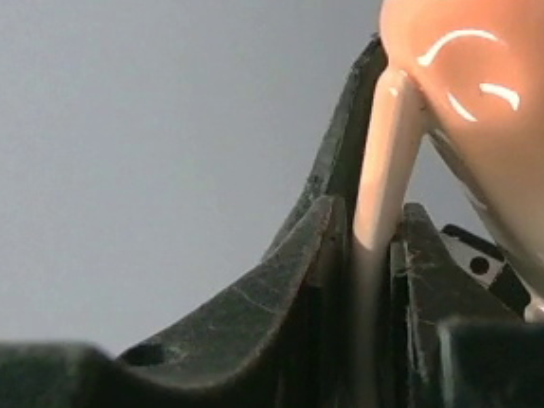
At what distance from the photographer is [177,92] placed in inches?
21.30

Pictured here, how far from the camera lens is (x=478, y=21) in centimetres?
11.5

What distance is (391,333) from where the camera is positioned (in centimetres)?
12.3

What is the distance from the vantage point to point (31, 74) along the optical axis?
1.768 ft

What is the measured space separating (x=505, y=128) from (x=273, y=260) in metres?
0.05

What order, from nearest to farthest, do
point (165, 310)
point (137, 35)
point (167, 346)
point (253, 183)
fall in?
point (167, 346) → point (137, 35) → point (253, 183) → point (165, 310)

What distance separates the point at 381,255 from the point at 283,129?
0.43 meters

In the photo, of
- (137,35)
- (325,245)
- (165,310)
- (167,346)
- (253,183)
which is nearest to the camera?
(167,346)

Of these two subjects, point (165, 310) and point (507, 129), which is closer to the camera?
point (507, 129)

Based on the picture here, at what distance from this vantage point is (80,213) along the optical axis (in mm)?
583

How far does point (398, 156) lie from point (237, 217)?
0.46 metres

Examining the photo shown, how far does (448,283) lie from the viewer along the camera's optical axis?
9.6cm

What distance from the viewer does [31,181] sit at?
0.57 m

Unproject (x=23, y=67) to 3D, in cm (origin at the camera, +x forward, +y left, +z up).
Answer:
(53.6, 16.7, 9.4)

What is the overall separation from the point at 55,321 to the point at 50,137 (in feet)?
0.50

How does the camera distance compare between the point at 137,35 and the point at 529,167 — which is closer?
the point at 529,167

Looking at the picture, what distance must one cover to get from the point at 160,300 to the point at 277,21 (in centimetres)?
23.9

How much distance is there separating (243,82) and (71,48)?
0.12 m

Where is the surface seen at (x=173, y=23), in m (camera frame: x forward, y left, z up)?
(0.520, 0.067, 0.124)

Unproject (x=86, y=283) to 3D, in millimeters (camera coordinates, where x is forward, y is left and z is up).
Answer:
(609, 138, -59)

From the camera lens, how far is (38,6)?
1.700 ft

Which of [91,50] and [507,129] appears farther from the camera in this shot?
[91,50]

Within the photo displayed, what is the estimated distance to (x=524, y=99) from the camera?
0.12 metres
